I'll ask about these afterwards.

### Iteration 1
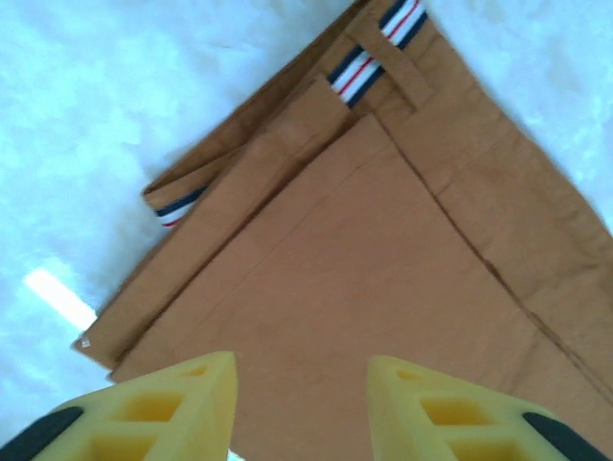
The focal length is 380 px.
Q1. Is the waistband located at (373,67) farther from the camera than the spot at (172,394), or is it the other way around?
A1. The waistband located at (373,67)

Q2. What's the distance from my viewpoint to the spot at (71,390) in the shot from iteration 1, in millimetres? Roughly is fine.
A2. 209 millimeters


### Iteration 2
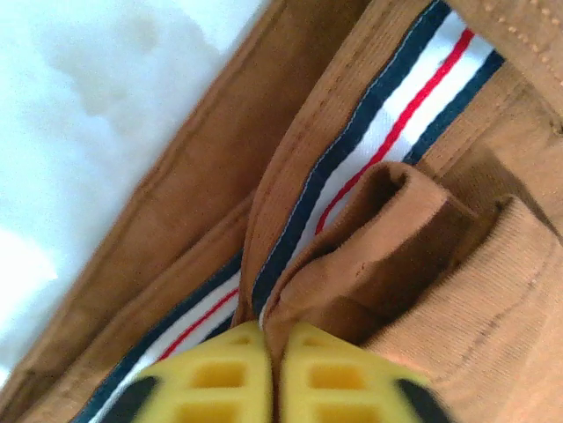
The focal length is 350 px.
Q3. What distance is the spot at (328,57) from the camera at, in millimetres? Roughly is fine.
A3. 91 millimeters

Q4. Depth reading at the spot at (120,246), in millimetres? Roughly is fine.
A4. 94 millimeters


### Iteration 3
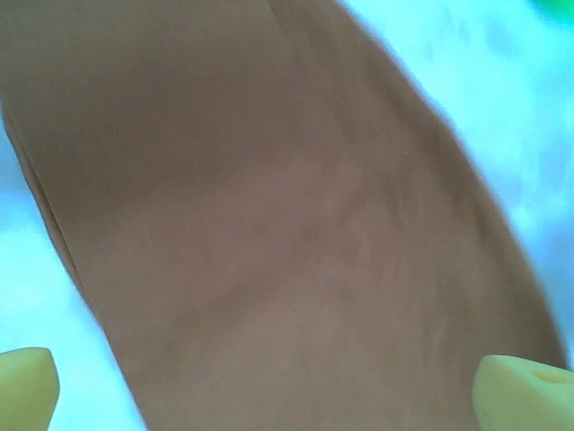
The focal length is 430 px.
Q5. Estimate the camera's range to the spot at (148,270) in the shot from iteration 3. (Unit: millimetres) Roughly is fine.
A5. 270 millimeters

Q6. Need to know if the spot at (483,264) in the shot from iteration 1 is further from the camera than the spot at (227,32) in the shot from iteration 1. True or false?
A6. True

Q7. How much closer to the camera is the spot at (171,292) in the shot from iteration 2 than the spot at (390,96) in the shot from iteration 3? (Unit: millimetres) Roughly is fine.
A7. 233 millimeters

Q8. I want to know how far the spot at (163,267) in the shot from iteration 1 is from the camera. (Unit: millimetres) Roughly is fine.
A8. 183 millimeters

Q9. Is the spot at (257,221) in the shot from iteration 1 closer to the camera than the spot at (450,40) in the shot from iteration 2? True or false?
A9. False

